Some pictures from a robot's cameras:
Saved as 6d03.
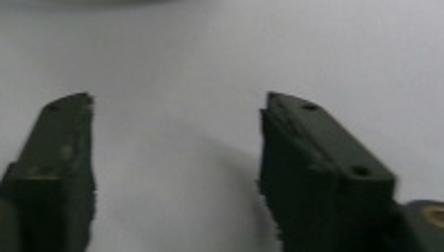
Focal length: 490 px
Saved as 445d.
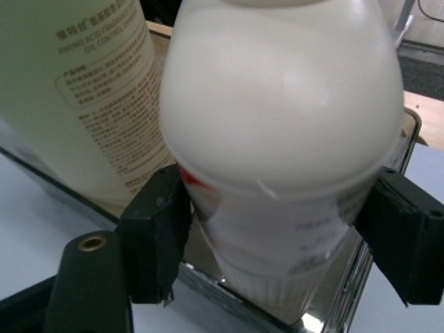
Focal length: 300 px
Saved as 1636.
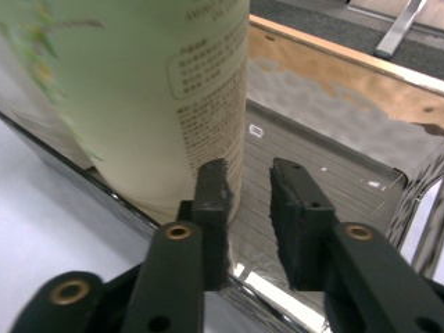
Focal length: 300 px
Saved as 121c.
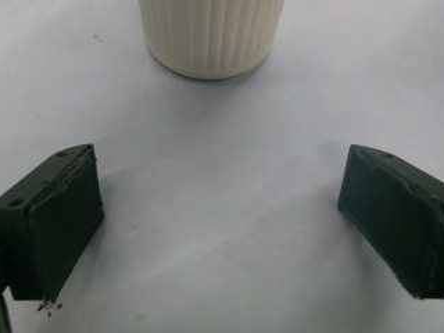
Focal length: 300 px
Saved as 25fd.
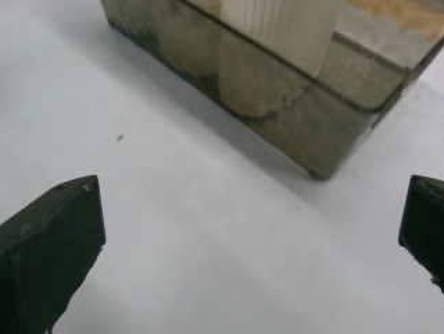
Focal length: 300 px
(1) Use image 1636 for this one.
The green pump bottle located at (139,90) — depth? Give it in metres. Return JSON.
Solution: {"result_m": 0.083}
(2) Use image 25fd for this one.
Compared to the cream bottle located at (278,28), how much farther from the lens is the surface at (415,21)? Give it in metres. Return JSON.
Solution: {"result_m": 0.068}
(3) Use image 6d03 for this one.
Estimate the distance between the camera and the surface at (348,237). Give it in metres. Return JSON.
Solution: {"result_m": 0.074}
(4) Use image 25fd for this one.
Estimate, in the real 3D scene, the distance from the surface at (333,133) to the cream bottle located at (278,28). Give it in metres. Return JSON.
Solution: {"result_m": 0.067}
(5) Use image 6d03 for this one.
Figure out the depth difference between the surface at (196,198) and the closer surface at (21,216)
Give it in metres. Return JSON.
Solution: {"result_m": 0.051}
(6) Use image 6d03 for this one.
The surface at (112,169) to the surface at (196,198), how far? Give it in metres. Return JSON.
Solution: {"result_m": 0.022}
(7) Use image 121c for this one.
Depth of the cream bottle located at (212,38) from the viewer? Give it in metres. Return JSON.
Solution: {"result_m": 0.105}
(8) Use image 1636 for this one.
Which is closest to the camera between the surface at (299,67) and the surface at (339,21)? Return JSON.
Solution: {"result": "surface at (299,67)"}
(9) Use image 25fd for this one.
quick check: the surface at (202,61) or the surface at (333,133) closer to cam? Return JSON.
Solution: {"result": "surface at (333,133)"}
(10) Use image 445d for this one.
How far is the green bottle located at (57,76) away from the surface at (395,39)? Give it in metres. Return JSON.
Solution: {"result_m": 1.582}
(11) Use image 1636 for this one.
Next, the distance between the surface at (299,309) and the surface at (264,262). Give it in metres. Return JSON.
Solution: {"result_m": 0.034}
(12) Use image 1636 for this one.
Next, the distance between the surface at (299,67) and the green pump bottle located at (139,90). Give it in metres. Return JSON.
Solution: {"result_m": 0.159}
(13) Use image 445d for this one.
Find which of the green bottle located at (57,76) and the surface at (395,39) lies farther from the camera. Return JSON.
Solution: {"result": "surface at (395,39)"}
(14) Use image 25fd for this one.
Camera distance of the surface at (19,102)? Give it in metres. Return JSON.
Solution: {"result_m": 0.247}
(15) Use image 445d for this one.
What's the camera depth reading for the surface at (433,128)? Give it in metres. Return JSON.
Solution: {"result_m": 0.288}
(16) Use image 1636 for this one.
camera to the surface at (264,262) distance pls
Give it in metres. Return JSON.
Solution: {"result_m": 0.198}
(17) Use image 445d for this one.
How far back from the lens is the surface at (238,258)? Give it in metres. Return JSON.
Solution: {"result_m": 0.084}
